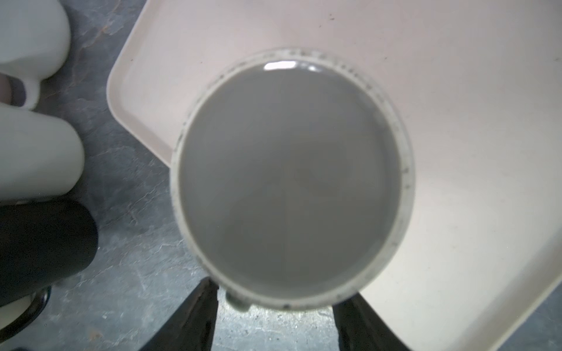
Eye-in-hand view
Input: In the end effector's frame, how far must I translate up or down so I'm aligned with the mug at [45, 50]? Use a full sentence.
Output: For the arm to point straight at the mug at [45, 50], its up/down shift in gripper coordinates is 0.104 meters up.
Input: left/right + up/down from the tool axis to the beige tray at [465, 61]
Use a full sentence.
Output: The sideways and vertical offset from the gripper's axis to the beige tray is 0.143 meters to the right and 0.092 meters up.
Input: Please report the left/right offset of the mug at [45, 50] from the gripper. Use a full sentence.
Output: In the left-right direction, the mug at [45, 50] is displaced from the claw by 0.230 meters to the left.
